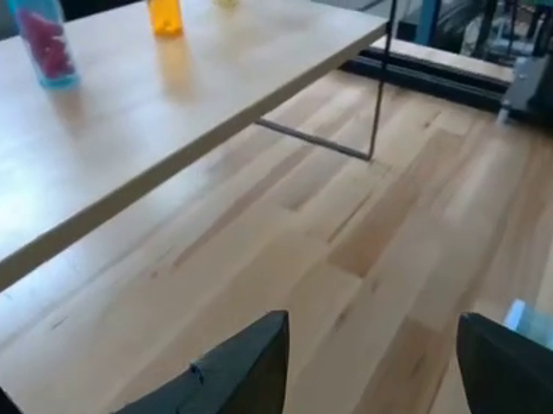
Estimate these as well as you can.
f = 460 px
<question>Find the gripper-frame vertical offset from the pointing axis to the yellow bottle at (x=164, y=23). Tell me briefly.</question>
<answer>Move the gripper 10.4 cm up.</answer>
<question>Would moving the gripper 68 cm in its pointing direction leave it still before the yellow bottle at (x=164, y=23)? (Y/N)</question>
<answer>N</answer>
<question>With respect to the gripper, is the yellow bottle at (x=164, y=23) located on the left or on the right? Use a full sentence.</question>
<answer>Compared with the jaws, the yellow bottle at (x=164, y=23) is off to the left.</answer>
